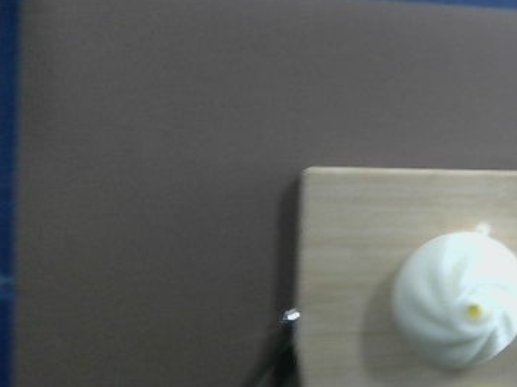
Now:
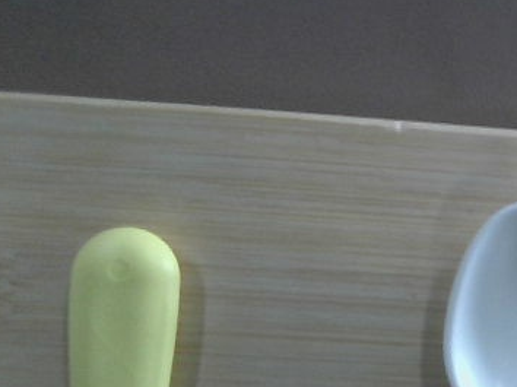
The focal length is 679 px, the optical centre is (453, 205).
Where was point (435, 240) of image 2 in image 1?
out of view
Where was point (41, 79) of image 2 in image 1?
out of view
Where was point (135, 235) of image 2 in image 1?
out of view
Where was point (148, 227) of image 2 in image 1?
out of view
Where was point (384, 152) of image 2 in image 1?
out of view
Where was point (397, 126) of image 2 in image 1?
out of view
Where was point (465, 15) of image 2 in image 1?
out of view
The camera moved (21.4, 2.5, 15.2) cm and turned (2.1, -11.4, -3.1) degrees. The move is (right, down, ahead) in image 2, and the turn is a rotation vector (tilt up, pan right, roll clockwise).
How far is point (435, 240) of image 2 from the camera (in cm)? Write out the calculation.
Same point in image 1: out of view, so can't triangulate
Depth ≈ 15.5 cm
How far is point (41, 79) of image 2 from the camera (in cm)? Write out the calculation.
Same point in image 1: out of view, so can't triangulate
Depth ≈ 16.2 cm
